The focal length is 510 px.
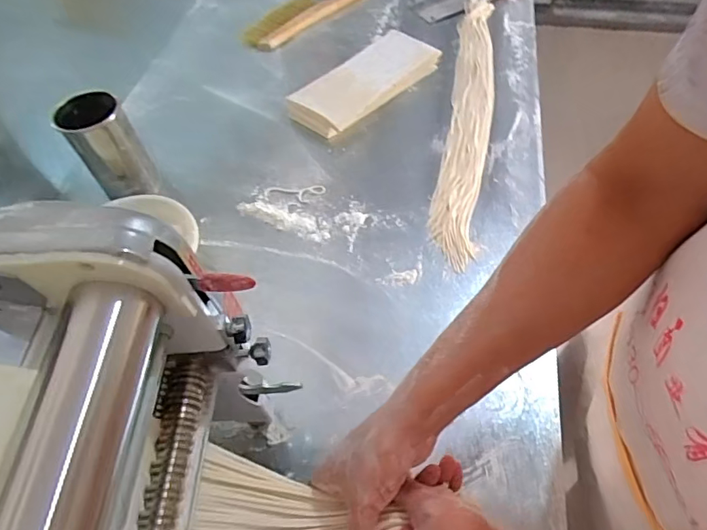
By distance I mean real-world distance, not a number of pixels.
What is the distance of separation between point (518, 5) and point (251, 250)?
98.2 cm

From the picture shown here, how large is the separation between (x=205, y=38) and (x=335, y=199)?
60.0 centimetres

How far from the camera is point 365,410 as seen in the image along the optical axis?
62.6 cm

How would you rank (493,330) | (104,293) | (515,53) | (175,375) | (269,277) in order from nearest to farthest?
(104,293), (493,330), (175,375), (269,277), (515,53)

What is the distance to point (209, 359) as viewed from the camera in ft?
1.532

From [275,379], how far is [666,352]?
0.476 metres

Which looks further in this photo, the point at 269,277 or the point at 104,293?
the point at 269,277

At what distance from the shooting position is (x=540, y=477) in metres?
0.558

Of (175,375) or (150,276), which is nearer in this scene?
(150,276)

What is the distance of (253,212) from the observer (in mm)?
837

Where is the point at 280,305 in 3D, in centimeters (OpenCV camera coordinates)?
(-10.0, 5.7, 73.0)

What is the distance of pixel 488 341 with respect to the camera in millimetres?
392

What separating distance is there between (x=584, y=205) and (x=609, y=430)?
0.812 feet

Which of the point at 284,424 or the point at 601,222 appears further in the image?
the point at 284,424

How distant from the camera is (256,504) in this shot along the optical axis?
1.486 ft

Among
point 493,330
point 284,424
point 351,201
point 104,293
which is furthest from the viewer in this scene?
point 351,201

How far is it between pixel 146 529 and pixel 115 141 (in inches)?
24.18

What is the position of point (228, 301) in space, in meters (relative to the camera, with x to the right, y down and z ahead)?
(-0.171, 0.050, 0.730)

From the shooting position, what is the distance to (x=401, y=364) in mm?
658

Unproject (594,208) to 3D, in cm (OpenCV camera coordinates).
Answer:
(17.6, -4.2, 35.2)

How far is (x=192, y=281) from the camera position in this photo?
1.230 feet

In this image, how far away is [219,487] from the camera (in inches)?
17.74

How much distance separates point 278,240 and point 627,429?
21.71 inches
